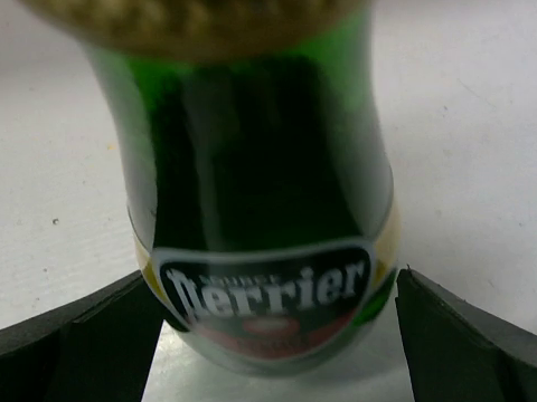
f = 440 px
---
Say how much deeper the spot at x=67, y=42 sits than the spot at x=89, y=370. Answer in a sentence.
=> The depth of the spot at x=67, y=42 exceeds that of the spot at x=89, y=370 by 5.8 inches.
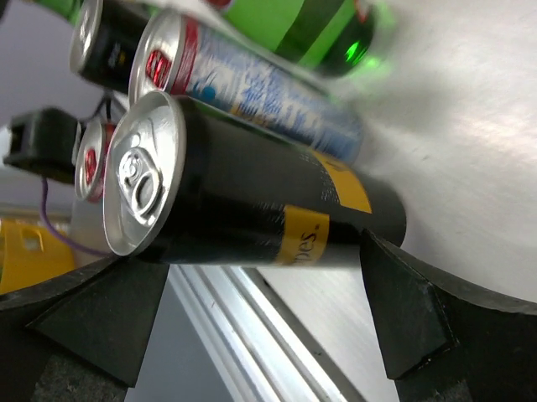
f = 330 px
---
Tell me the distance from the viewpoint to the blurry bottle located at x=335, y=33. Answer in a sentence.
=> The camera is separated from the blurry bottle located at x=335, y=33 by 8.0 inches.
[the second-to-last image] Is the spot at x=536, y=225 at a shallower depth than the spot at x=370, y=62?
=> Yes
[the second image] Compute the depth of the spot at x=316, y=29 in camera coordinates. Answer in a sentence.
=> The camera sees the spot at x=316, y=29 at a depth of 7.6 inches.
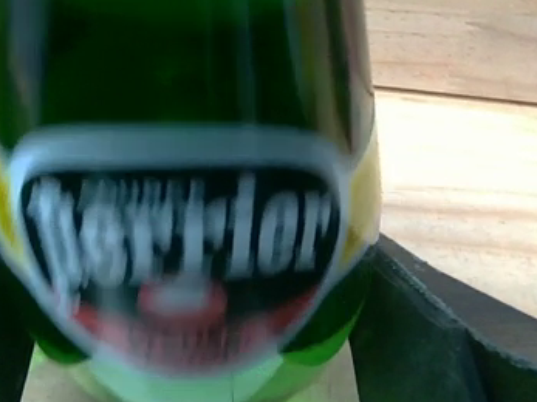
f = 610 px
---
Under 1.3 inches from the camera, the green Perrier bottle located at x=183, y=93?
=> No
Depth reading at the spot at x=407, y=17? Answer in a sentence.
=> The camera's distance to the spot at x=407, y=17 comes out to 9.7 inches.
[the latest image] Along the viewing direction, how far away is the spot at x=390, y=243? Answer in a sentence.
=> The camera depth at the spot at x=390, y=243 is 4.9 inches.
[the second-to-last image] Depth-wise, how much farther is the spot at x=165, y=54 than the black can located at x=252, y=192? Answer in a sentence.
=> The range offset of the spot at x=165, y=54 beyond the black can located at x=252, y=192 is 1.2 inches.
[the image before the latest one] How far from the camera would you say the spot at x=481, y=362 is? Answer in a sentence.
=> The spot at x=481, y=362 sits 2.4 inches from the camera.
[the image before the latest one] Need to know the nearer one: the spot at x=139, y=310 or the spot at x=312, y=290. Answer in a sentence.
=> Between the spot at x=139, y=310 and the spot at x=312, y=290, the one closer to the camera is the spot at x=139, y=310.
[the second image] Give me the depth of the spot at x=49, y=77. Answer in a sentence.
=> The camera is separated from the spot at x=49, y=77 by 25.6 inches.
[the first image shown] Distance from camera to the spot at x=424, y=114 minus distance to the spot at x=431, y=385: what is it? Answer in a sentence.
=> From the viewpoint, the spot at x=424, y=114 is farther than the spot at x=431, y=385 by approximately 4.5 inches.
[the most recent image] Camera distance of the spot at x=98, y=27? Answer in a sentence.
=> The range from the camera to the spot at x=98, y=27 is 3.0 inches.
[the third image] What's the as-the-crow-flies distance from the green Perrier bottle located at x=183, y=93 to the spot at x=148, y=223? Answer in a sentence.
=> The green Perrier bottle located at x=183, y=93 and the spot at x=148, y=223 are 0.7 inches apart.
